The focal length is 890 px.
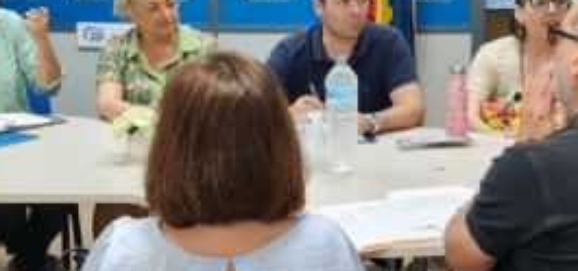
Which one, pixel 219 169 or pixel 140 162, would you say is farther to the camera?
pixel 140 162

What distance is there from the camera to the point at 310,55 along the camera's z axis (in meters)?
3.18

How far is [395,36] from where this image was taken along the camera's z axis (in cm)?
319

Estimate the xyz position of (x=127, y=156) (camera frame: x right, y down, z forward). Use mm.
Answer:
(-480, 60, 2659)

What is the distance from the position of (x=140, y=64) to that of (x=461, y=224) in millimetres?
1967

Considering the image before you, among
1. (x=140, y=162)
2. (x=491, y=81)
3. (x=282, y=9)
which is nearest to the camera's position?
(x=140, y=162)

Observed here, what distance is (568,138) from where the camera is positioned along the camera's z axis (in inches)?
56.4

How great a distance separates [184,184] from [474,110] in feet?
6.34

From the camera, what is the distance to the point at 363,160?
256cm

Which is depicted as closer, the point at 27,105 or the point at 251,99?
the point at 251,99

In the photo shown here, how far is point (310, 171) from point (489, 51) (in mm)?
1175

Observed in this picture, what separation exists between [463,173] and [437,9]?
223cm

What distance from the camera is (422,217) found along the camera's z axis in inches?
80.0

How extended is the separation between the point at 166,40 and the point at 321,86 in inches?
23.6

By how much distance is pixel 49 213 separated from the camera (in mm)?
3356

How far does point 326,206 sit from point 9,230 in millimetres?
1669

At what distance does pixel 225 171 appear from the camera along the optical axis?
1.40 m

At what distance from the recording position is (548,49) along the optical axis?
10.4ft

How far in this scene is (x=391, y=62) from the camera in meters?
3.15

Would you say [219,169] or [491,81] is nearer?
[219,169]

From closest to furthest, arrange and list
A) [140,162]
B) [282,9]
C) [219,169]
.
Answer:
[219,169], [140,162], [282,9]

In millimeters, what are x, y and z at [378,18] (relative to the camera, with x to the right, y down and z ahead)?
(446, -582, 4409)

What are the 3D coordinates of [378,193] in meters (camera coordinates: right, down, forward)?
(0.22, 0.14, 2.24)
